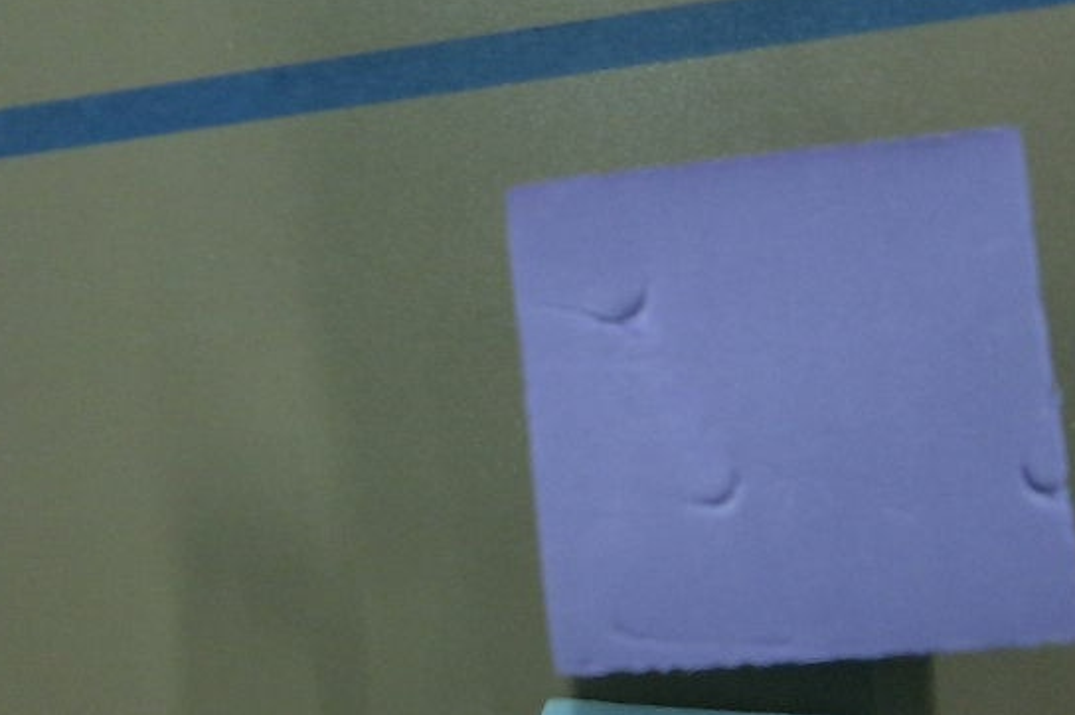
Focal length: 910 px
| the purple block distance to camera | 4 in |
